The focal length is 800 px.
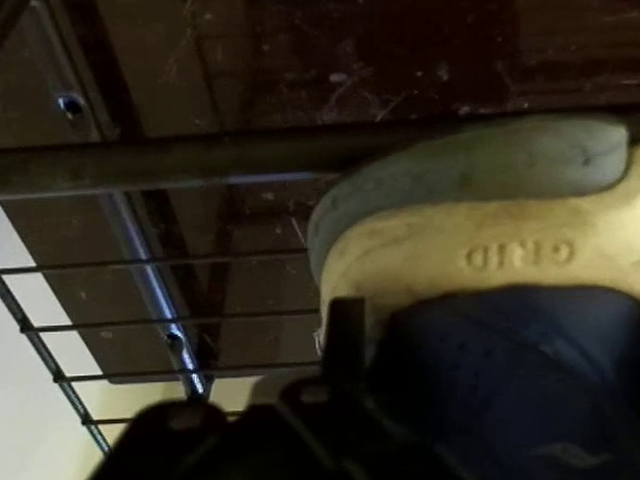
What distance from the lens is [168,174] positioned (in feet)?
0.746

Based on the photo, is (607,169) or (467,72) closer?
(607,169)

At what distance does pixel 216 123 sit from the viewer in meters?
0.402

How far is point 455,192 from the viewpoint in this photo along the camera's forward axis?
162 mm

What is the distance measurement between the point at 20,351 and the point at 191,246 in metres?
0.546

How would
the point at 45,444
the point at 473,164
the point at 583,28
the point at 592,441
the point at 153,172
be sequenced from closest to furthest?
the point at 592,441 < the point at 473,164 < the point at 153,172 < the point at 583,28 < the point at 45,444

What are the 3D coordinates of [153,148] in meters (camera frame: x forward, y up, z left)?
(0.228, 0.025, 0.046)

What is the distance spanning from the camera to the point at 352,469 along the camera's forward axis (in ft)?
0.318

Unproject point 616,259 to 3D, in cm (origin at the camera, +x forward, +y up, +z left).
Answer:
(15.3, -0.4, -5.8)

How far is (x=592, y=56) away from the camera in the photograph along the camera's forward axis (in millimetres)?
356

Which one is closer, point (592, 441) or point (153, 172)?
point (592, 441)

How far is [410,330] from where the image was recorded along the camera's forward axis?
6.18 inches

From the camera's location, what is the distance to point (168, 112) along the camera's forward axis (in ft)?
1.305

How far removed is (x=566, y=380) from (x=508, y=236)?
0.098 ft

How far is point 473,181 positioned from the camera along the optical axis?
0.530 feet

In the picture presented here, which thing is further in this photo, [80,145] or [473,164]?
[80,145]

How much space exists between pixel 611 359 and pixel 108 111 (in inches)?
12.20

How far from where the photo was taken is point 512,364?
0.146 meters

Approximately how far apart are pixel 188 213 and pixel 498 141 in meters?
0.299

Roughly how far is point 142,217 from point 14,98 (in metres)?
0.085

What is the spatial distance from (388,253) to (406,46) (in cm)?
22.1

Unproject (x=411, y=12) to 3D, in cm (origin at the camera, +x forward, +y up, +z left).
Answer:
(34.8, 9.9, -4.0)

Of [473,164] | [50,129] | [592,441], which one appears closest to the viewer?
[592,441]
